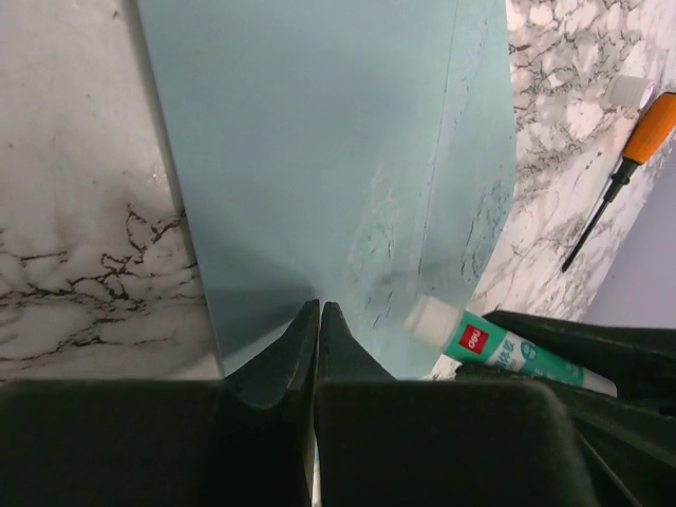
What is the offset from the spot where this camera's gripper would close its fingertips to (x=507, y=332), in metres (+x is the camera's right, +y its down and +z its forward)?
(0.069, 0.009, 0.006)

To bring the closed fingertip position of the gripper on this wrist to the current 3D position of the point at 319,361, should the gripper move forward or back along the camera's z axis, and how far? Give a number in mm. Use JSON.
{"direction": "back", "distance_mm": 56}

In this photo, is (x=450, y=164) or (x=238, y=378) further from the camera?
(x=450, y=164)

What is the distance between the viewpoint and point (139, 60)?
8.5cm

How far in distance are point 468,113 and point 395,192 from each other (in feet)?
0.169

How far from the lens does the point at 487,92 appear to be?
0.604 ft

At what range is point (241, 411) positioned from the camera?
0.136ft

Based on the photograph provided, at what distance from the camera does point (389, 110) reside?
0.146 meters

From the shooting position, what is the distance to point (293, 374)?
0.083 meters

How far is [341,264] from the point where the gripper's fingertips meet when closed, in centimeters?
2.4

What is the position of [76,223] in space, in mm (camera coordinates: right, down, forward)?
(-59, -8, 91)

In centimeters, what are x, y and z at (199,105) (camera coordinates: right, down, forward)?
(-3.4, -3.7, 9.8)

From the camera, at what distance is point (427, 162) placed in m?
0.175

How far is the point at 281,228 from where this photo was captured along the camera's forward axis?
134 mm

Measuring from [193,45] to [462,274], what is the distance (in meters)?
0.197

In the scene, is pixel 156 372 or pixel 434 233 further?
pixel 434 233

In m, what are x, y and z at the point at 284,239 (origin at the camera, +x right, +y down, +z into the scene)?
(-0.019, -0.006, 0.137)

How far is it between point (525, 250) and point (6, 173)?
1.039 feet

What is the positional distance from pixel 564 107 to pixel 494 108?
89 mm

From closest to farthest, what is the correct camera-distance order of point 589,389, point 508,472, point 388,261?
point 508,472 < point 589,389 < point 388,261

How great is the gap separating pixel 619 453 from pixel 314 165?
5.37 inches

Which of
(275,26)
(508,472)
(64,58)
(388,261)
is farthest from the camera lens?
(388,261)

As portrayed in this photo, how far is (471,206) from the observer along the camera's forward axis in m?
0.222

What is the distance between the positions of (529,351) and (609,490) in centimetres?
5.3

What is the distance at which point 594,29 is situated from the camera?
0.232 m

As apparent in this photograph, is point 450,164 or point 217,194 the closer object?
point 217,194

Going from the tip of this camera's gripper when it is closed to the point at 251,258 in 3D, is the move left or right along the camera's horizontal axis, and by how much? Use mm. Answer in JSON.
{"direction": "left", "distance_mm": 22}
